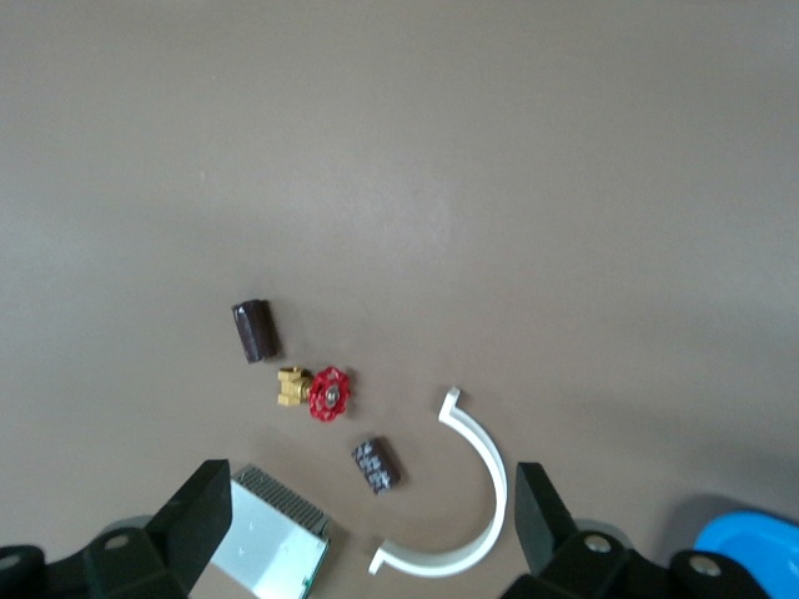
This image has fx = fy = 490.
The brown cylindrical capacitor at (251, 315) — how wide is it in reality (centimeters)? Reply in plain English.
The brown cylindrical capacitor at (251, 315) has a width of 4 cm.
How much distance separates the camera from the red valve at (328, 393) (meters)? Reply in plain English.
The range from the camera to the red valve at (328, 393) is 0.45 m.
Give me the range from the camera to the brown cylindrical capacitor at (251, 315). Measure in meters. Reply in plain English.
The camera sees the brown cylindrical capacitor at (251, 315) at a depth of 0.48 m.
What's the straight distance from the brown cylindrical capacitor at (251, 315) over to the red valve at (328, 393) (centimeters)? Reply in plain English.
Measured in 3D, the distance from the brown cylindrical capacitor at (251, 315) to the red valve at (328, 393) is 12 cm.
